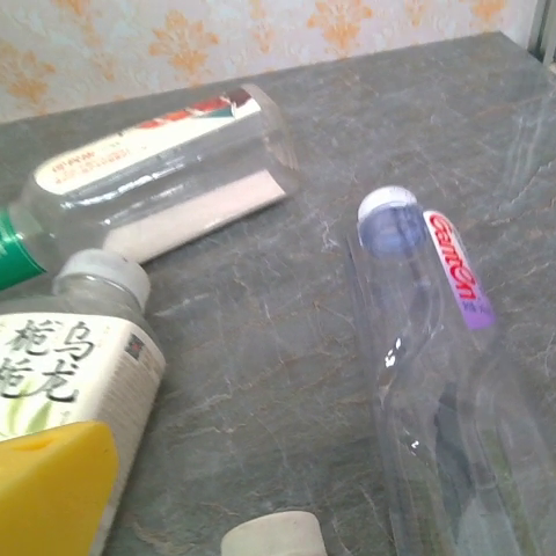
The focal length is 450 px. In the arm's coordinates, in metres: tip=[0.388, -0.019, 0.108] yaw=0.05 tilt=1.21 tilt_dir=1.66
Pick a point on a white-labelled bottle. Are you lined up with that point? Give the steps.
White-labelled bottle: at (56, 371)
Going straight down, the gripper lands at: (368, 549)
Error right in the picture ≈ -0.107 m
Error up in the picture ≈ 0.047 m
Picture right, in the arm's axes = (cos(yaw), sin(yaw)) = (cos(0.05), sin(0.05)) = (0.999, 0.050)
Picture up, in the arm's axes = (-sin(yaw), cos(yaw)) = (-0.050, 0.999)
Move = error right × picture right + error up × picture up = -0.107 × (0.999, 0.050) + 0.047 × (-0.050, 0.999) = (-0.109, 0.042) m
Target = tip + move = (0.388, -0.019) + (-0.109, 0.042) = (0.279, 0.023) m
Length of the move = √((-0.109)² + 0.042²) = 0.117 m
Lined up (within 0.02 m)? 0.117 ≥ 0.02, so no
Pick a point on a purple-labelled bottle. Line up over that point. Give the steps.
Purple-labelled bottle: at (439, 348)
Going straight down, the gripper lands at: (368, 549)
Error right in the picture ≈ 0.036 m
Error up in the picture ≈ 0.081 m
Picture right, in the arm's axes = (cos(yaw), sin(yaw)) = (cos(0.05), sin(0.05)) = (0.999, 0.050)
Picture up, in the arm's axes = (-sin(yaw), cos(yaw)) = (-0.050, 0.999)
Move = error right × picture right + error up × picture up = 0.036 × (0.999, 0.050) + 0.081 × (-0.050, 0.999) = (0.032, 0.083) m
Target = tip + move = (0.388, -0.019) + (0.032, 0.083) = (0.420, 0.064) m
Length of the move = √(0.032² + 0.083²) = 0.089 m
Lined up before the move (within 0.02 m)? 0.089 ≥ 0.02, so no
